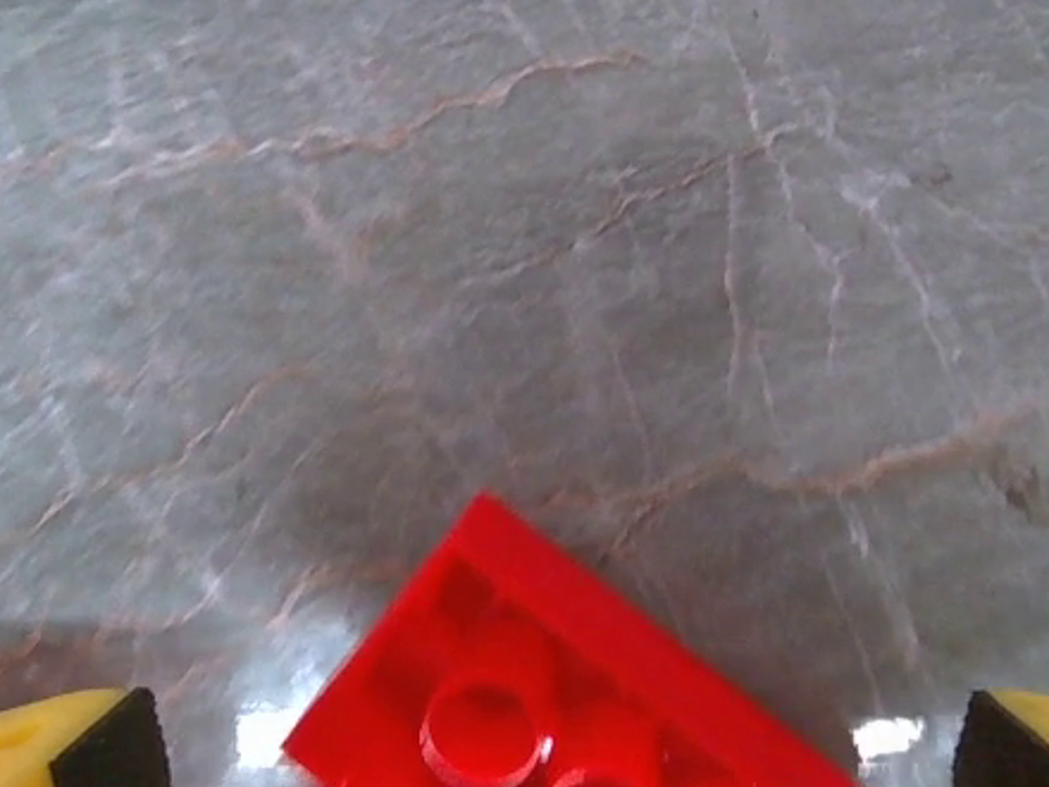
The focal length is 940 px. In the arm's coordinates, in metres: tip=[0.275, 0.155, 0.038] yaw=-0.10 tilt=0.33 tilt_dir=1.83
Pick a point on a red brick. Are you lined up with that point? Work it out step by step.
Red brick: at (594, 761)
Going straight down, the gripper lands at: (564, 711)
Gap right in the picture ≈ 0.004 m
Gap up in the picture ≈ -0.006 m
Picture right, in the arm's axes = (cos(yaw), sin(yaw)) = (cos(-0.10), sin(-0.10)) = (0.995, -0.100)
Picture up, in the arm's axes = (-sin(yaw), cos(yaw)) = (0.100, 0.995)
Move = gap right × picture right + gap up × picture up = 0.004 × (0.995, -0.100) + (-0.006) × (0.100, 0.995) = (0.003, -0.006) m
Target = tip + move = (0.275, 0.155) + (0.003, -0.006) = (0.278, 0.149) m
Length of the move = √(0.003² + (-0.006)²) = 0.007 m
Lined up (within 0.02 m)? 0.007 < 0.02, so yes
